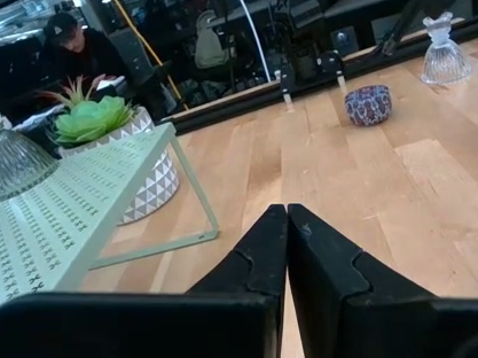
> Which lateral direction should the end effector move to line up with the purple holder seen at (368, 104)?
Right.
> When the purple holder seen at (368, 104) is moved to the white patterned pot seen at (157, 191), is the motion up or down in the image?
Down.
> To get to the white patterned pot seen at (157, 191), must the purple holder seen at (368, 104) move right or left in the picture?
Left.
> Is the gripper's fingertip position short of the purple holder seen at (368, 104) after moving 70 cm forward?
No.
